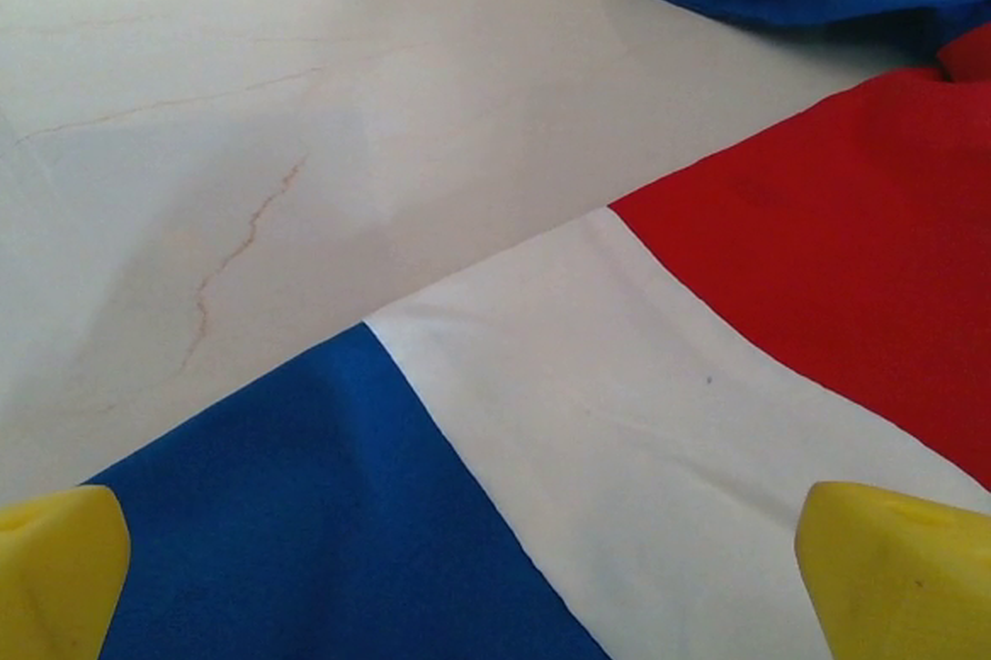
To get the tool pointing straight at the blue hem fabric near <317, 536>, which way do I go and by how much? [cm] Leave out the unit. Count right and down as positive.
[-3.2, 4.8]

If we only count the gripper's forward direction, how far is the blue hem fabric near <317, 536> from the fingertips? [cm] Leave out the unit.
4.1

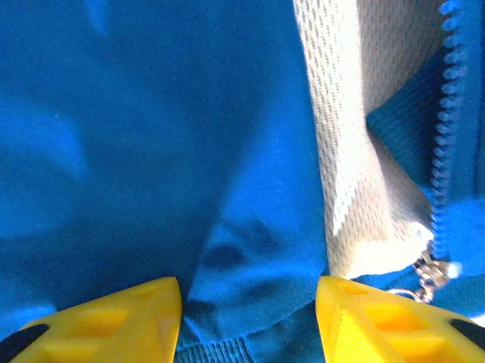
To get the tool pointing straight at the ribbed hem near <231, 351>, which way do I go and by how much? [cm] Leave out the unit. Use signs: + is right and down.
[-0.5, 2.3]

